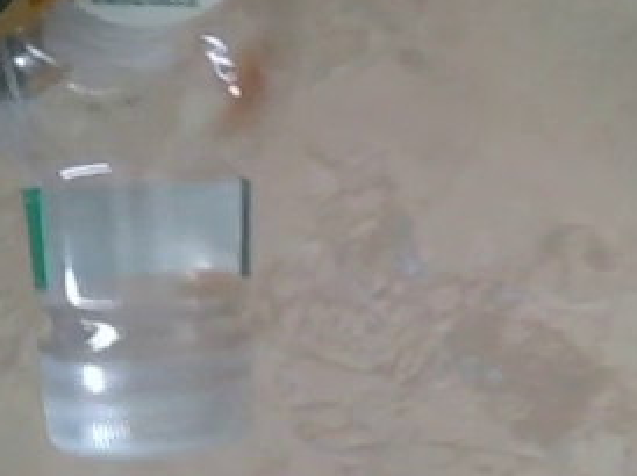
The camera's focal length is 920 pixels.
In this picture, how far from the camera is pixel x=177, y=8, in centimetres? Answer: 16.2 centimetres
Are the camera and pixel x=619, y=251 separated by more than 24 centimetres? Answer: yes
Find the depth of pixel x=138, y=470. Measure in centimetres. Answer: 44.0 centimetres
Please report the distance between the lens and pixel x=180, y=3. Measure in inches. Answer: 6.4 inches
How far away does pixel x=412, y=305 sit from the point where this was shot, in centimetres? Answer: 38.9 centimetres
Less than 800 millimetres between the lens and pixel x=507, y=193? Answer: yes
